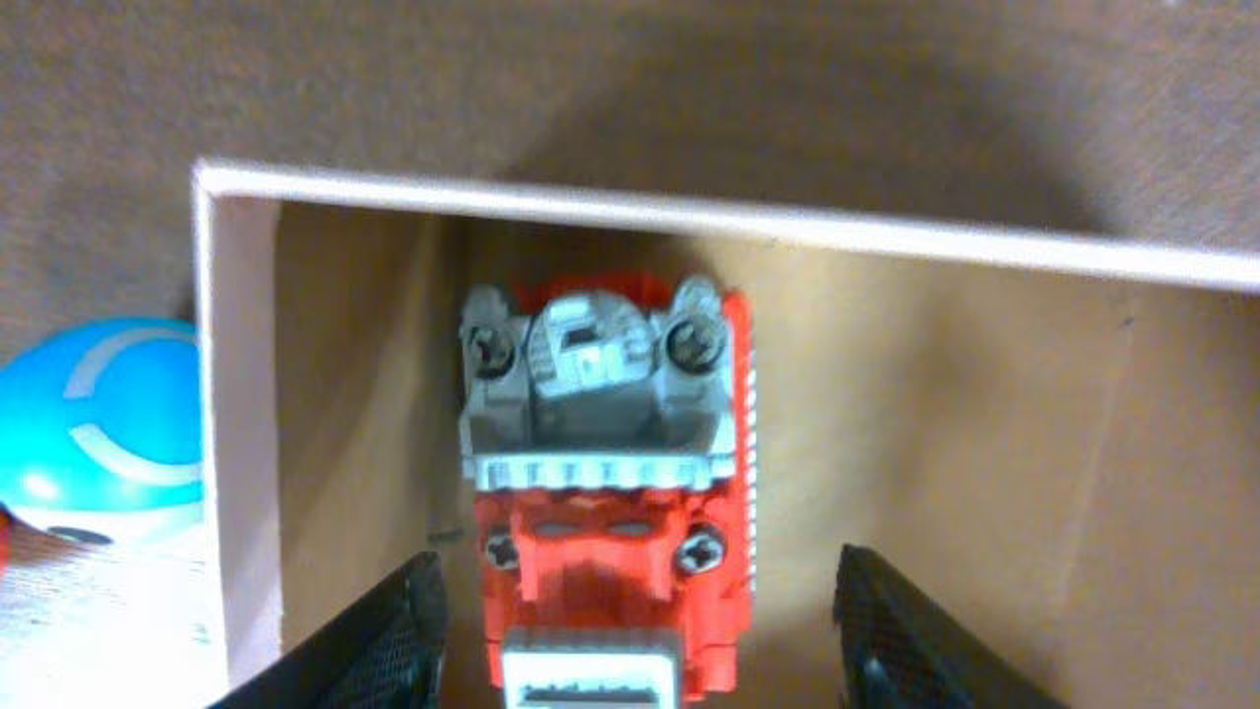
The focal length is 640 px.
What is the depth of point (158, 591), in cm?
21.5
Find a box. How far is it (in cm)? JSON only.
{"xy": [1008, 420], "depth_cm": 17.6}
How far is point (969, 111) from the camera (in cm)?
16.5
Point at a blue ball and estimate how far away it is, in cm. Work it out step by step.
Pixel: (103, 390)
Endpoints: (101, 322), (101, 540)
Size in the image = 540 - 322 = 218 px
True size ~ 5.3 cm
Depth = focal length * true size / size in the image = 640 * 5.3 / 218 = 15.6 cm
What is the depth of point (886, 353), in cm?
17.6
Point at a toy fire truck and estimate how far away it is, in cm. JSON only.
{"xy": [611, 377], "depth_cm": 12.1}
